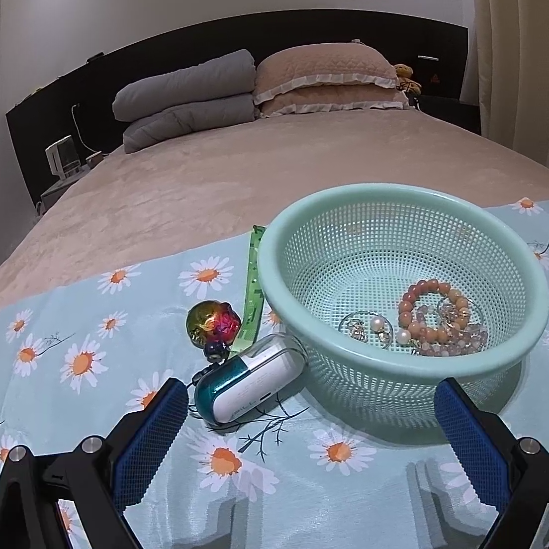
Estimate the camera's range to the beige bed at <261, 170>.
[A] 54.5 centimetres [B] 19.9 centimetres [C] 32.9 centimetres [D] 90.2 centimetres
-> A
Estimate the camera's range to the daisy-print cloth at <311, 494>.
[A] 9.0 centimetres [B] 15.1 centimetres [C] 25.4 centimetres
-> B
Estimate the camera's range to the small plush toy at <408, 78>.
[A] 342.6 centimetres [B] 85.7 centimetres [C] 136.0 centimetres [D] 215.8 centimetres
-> C
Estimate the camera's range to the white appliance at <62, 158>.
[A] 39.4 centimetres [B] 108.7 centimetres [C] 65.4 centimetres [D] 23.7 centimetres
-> B
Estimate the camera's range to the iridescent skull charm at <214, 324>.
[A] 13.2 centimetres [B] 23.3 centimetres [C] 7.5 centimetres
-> B
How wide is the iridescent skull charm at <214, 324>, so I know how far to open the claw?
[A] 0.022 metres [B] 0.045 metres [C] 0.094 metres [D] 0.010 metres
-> B
